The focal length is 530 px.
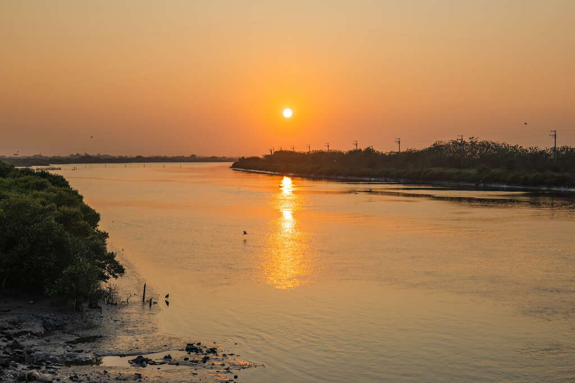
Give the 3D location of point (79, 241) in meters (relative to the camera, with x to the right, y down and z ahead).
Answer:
(-8.38, 2.04, 21.25)

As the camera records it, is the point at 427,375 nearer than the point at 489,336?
Yes

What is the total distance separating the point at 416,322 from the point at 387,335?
200 cm

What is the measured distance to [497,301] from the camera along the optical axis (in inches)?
856

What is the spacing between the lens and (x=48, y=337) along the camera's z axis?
15.9m

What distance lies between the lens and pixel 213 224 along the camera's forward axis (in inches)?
1953

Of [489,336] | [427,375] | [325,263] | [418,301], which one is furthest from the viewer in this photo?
[325,263]

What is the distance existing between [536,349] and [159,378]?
11.3 meters

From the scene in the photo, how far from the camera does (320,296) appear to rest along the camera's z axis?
74.9ft

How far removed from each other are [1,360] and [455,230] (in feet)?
127

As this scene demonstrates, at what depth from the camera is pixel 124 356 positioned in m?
14.9

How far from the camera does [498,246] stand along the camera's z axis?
36406 millimetres

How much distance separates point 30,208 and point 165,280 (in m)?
7.21

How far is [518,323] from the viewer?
18922 millimetres

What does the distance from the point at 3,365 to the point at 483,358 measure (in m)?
13.0

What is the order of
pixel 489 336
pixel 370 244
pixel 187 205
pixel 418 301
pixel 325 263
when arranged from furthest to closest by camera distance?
pixel 187 205 → pixel 370 244 → pixel 325 263 → pixel 418 301 → pixel 489 336

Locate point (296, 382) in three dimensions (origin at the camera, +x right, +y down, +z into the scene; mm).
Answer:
(228, 5024, 13836)

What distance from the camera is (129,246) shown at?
3638 cm

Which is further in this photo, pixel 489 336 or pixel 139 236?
pixel 139 236

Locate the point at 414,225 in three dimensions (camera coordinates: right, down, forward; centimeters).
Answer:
(1177, 318, 4900)

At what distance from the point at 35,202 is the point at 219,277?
9258mm

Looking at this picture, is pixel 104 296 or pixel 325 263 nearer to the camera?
pixel 104 296

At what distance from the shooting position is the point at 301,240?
132 ft
